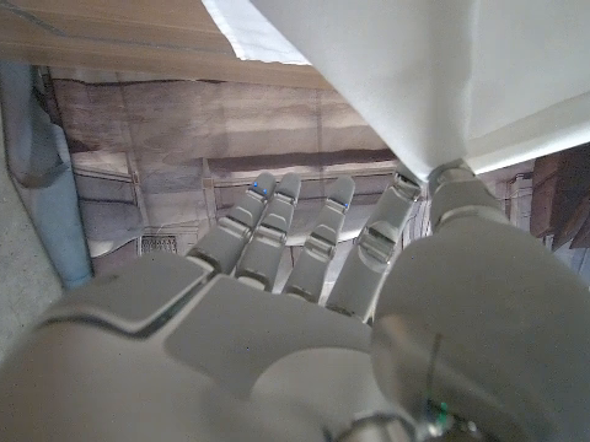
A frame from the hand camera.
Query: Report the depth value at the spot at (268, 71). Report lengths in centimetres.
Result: Roughly 55.8 cm
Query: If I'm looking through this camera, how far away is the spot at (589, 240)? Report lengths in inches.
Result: Roughly 36.8 in
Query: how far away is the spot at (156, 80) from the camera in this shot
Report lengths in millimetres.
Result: Roughly 678 mm
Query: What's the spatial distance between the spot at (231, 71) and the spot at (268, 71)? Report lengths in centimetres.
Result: Roughly 8.0 cm
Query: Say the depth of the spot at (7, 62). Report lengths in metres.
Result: Roughly 0.597 m
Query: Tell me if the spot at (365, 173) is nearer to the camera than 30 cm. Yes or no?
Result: No
